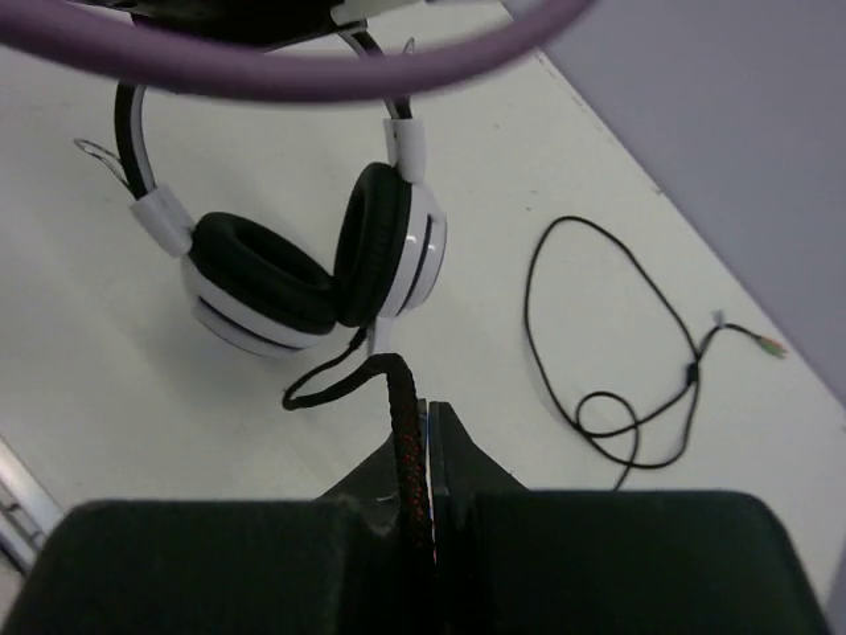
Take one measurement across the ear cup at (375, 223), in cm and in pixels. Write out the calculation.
Real span ≈ 9.2 cm
Edges: (350, 325), (390, 167)
Span in pixels = √((390 - 350)² + (325 - 167)²) = 163 px
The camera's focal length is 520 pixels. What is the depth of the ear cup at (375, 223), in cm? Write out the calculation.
Depth = focal length · real span / span in pixels = 520 · 9.2 / 163 = 29.3 cm
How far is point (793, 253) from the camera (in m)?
0.614
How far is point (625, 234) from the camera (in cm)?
62.3
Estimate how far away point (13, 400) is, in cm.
33.8
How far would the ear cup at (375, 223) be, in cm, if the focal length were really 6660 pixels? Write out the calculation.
Depth = focal length · real span / span in pixels = 6660 · 9.2 / 163 = 375.9 cm
